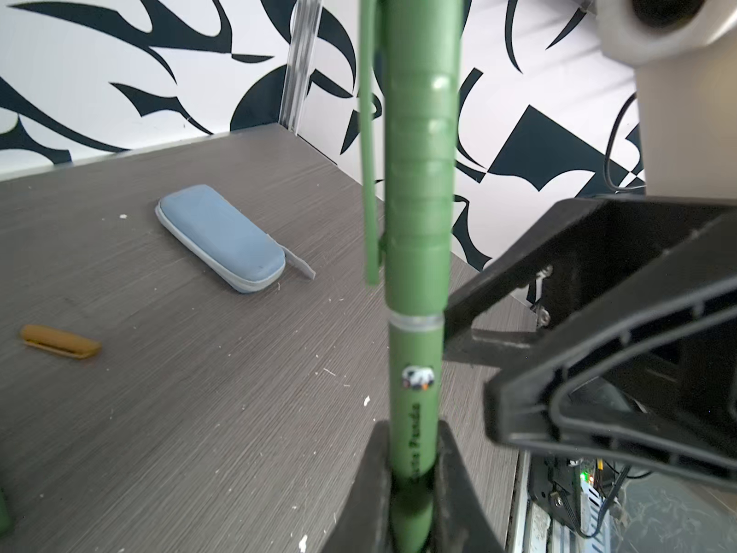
> Can you tell how far pixel <461, 200> is from the camera (cm)? Number only.
66
> Kindly provide the distance between the green cap at <418, 191> and the green pen at <415, 383>. [cm] Number only.
3
> Please tell me the depth of pixel <112, 240> as seen from the camera. [cm] Number only.
42
> Is the separation between the green cap at <418, 191> and the camera under 8 centimeters?
Yes
> Please report the distance between the lens and the green pen at <415, 383>. [cm] Number only.
6
> pixel <176, 88> or pixel <224, 467> nearer to camera
pixel <224, 467>
> Nearer to camera: pixel <561, 108>, or pixel <546, 368>?
pixel <546, 368>
> Give the depth of pixel <230, 130> relative to the camera. [cm] Number only.
68
